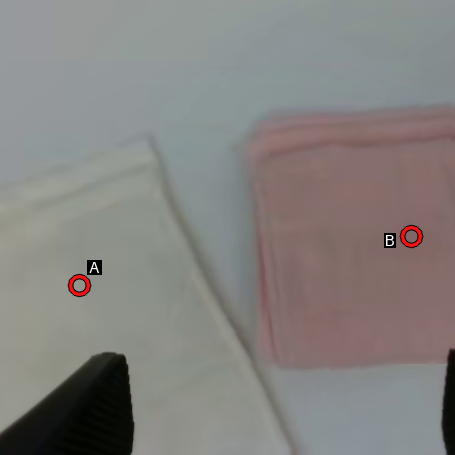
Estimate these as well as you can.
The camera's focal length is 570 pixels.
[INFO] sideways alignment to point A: left by 9.9 centimetres
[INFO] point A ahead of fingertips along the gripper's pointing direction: 15.2 centimetres
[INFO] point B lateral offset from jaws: right by 6.5 centimetres
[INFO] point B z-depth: 28.4 centimetres
